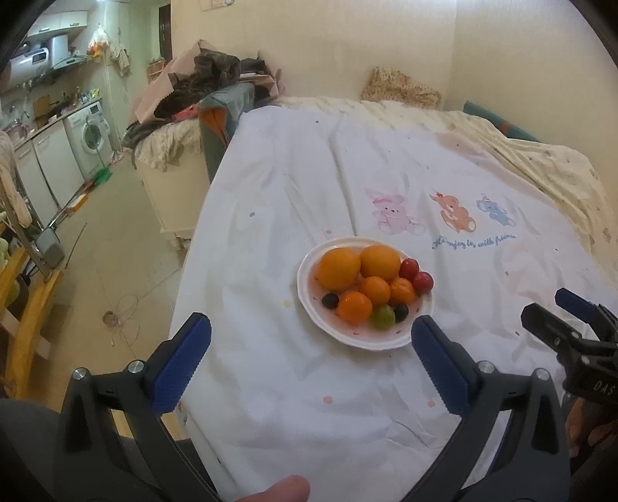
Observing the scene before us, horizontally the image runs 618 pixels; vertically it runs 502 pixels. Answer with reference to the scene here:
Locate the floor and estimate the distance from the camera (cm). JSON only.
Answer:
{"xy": [116, 247], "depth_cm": 101.7}

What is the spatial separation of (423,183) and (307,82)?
1.262 meters

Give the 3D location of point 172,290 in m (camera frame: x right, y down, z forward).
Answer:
(-0.568, 0.177, 0.855)

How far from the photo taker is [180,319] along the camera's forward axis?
0.289 m

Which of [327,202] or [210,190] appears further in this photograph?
[327,202]

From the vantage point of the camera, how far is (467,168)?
0.666 m

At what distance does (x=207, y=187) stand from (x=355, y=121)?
619 millimetres

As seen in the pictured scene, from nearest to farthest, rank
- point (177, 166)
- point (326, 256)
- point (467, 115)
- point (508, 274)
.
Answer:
point (326, 256) → point (508, 274) → point (177, 166) → point (467, 115)

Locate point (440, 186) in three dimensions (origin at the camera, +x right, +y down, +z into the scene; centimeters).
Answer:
(35.1, -16.6, 55.9)

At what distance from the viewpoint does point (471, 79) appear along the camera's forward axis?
3.777 ft

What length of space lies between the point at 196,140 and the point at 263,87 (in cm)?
40.2

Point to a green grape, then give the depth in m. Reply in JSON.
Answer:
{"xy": [383, 317], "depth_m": 0.286}

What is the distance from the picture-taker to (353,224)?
1.429ft

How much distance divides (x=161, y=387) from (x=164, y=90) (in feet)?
2.798

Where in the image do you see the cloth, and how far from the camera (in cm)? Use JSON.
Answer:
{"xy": [464, 162], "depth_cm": 69.7}

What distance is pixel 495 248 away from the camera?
403 millimetres

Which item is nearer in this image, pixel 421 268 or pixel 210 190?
pixel 421 268

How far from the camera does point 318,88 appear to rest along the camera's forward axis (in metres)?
1.377

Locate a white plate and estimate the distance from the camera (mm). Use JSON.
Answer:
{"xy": [386, 342], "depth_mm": 259}

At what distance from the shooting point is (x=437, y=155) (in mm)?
707

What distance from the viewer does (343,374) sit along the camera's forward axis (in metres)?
0.242

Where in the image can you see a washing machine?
(91,135)
